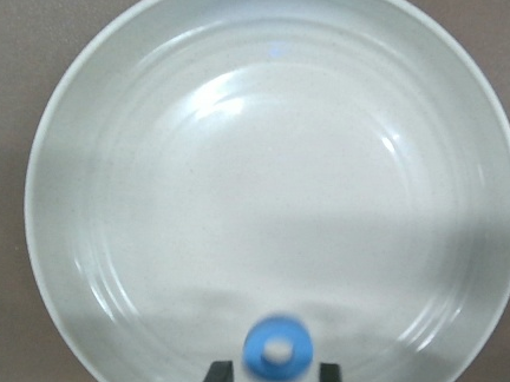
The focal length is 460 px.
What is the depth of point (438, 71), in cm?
17.7
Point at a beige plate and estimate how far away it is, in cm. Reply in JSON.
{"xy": [163, 177], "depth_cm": 19.6}
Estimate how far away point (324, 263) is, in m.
0.206
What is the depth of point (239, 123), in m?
0.193
